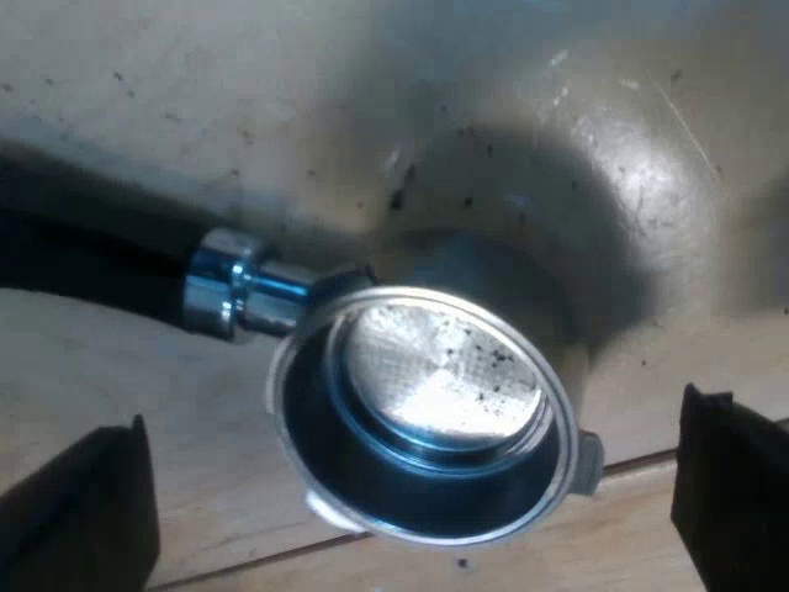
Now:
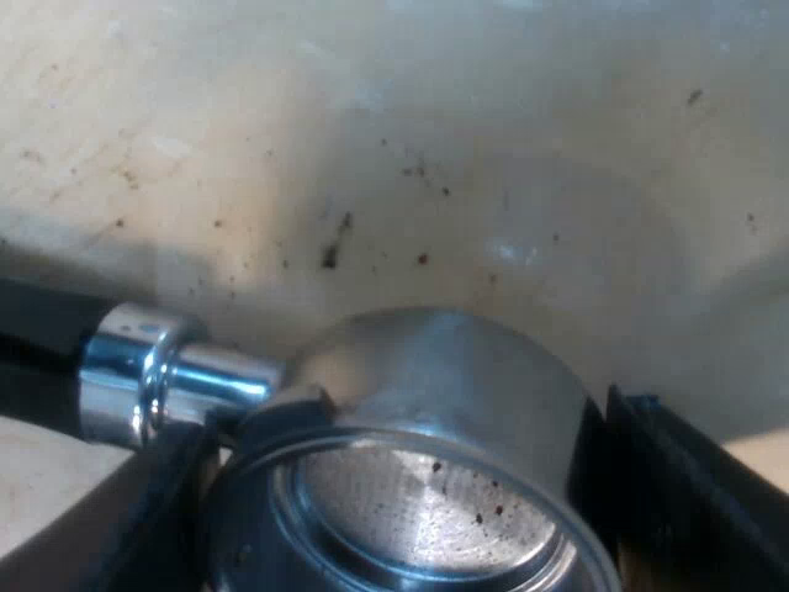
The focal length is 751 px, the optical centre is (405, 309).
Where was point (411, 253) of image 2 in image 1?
[459, 197]
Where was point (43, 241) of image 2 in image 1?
[172, 186]
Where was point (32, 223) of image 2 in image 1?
[165, 172]
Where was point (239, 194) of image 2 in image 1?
[330, 149]
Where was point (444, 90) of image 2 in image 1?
[491, 70]
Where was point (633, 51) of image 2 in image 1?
[629, 43]
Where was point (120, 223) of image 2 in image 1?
[235, 172]
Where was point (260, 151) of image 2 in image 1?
[349, 115]
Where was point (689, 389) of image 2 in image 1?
[670, 308]
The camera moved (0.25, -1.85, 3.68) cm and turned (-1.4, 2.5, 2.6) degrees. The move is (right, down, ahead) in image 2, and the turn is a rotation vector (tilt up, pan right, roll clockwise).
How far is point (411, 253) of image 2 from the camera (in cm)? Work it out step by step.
Match in image 1: (459, 197)
Lens distortion: small
Without the rotation = (459, 197) rotated by (1.4, -2.5, -2.6) degrees = (421, 177)
Shift in y = 177 - 253 = -76 px
Pixels from centre = 177 - 309 = -132 px
Depth = (focal length * move down - pixels from centre * move ahead) / shift = (751 * (-1.85) - (-132) * 3.68) / (-76) = (-1389.35 - (-485.76)) / (-76) = -903.59 / (-76) = 11.9 cm
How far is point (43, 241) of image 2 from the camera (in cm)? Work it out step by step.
Match in image 1: (172, 186)
Lens distortion: small
Without the rotation = (172, 186) rotated by (1.4, -2.5, -2.6) degrees = (129, 177)
Shift in x = 129 - 43 = 86 px
Pixels from centre = 129 - 405 = -276 px
Depth = (focal length * move right - pixels from centre * move ahead) / shift = (751 * 0.25 - (-276) * 3.68) / 86 = (187.75 - (-1015.68)) / 86 = 1203.43 / 86 = 14.0 cm
